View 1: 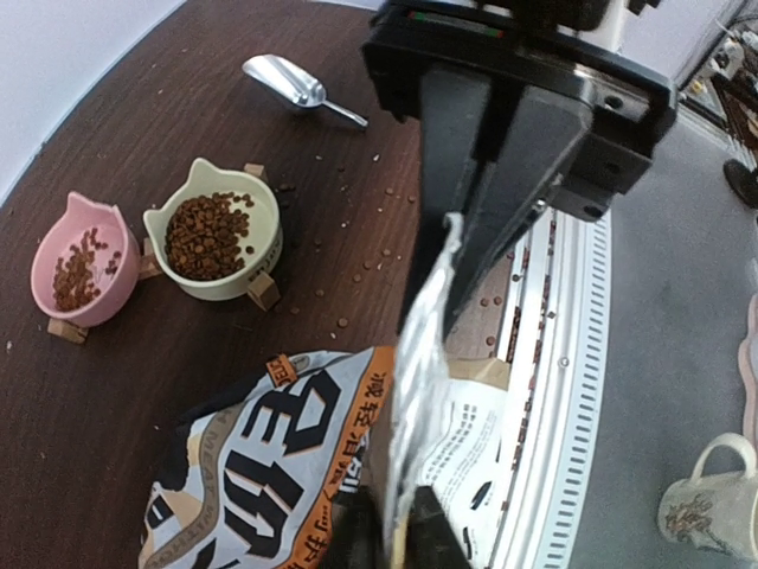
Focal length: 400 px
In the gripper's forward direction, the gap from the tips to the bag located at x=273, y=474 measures 38 millimetres.
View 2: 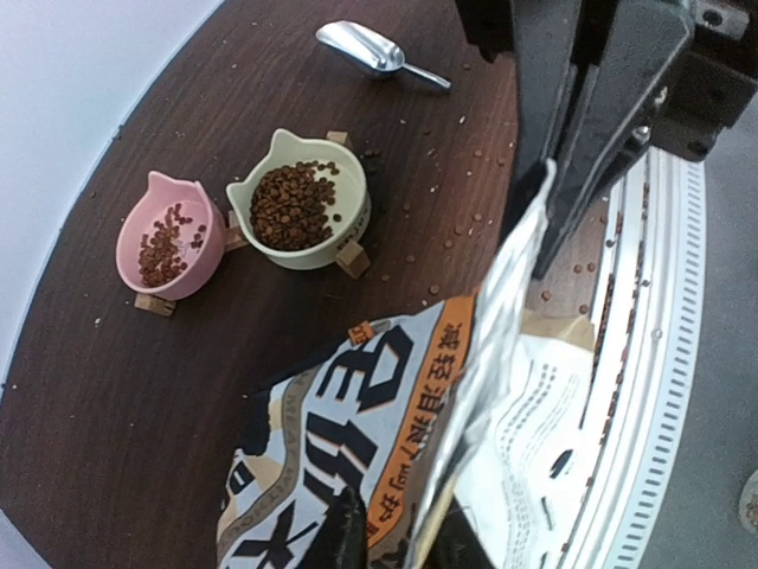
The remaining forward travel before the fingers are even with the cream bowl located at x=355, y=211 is 280 millimetres.
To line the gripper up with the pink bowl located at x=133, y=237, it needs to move 295 millimetres left.
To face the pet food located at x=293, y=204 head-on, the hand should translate 96 millimetres left and 16 millimetres up.
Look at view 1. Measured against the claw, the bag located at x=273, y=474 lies left.
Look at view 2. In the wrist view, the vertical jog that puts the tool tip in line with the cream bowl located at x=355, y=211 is 13 millimetres up.
